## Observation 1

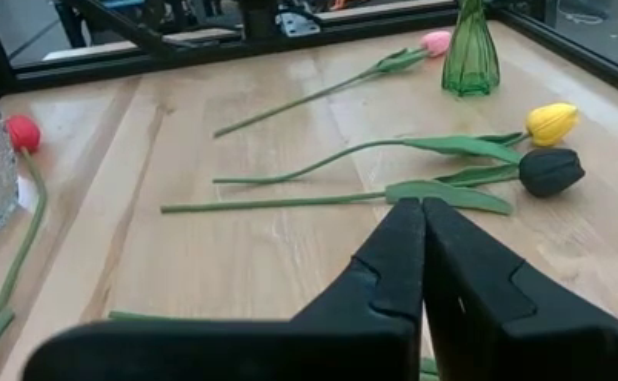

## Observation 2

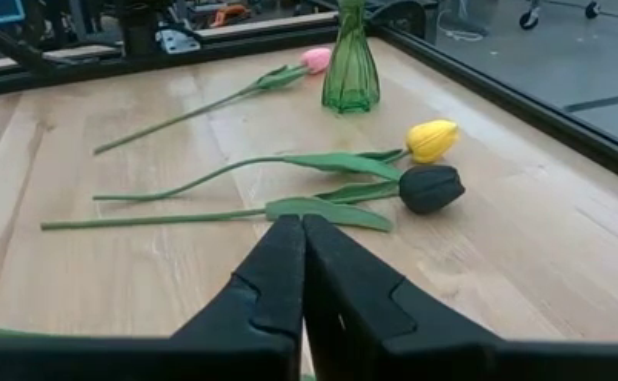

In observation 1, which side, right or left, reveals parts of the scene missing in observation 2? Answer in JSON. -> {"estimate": "left"}
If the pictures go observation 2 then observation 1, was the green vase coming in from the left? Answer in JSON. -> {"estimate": "yes"}
